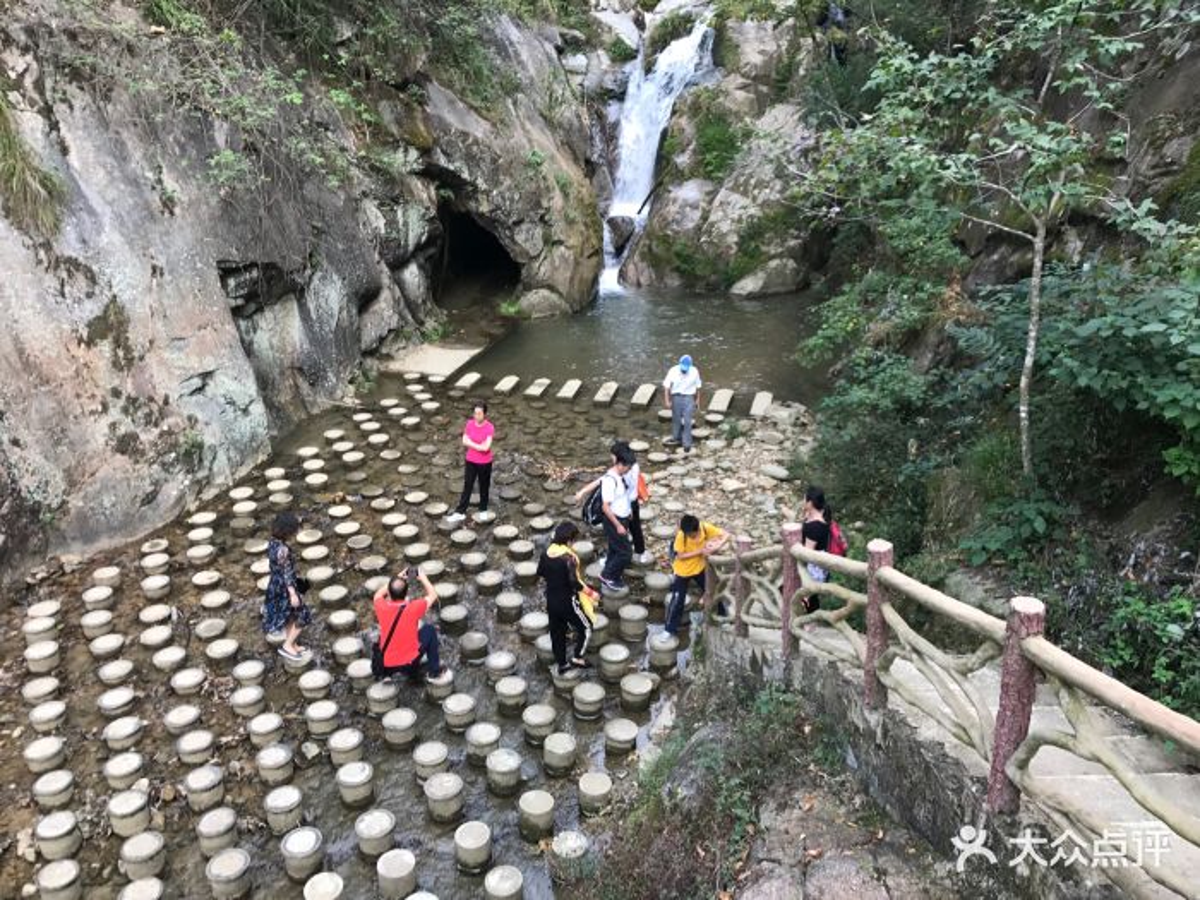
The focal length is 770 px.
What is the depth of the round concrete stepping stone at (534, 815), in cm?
601.2
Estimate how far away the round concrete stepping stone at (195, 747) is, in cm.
668.0
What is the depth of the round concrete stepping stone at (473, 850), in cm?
577.0
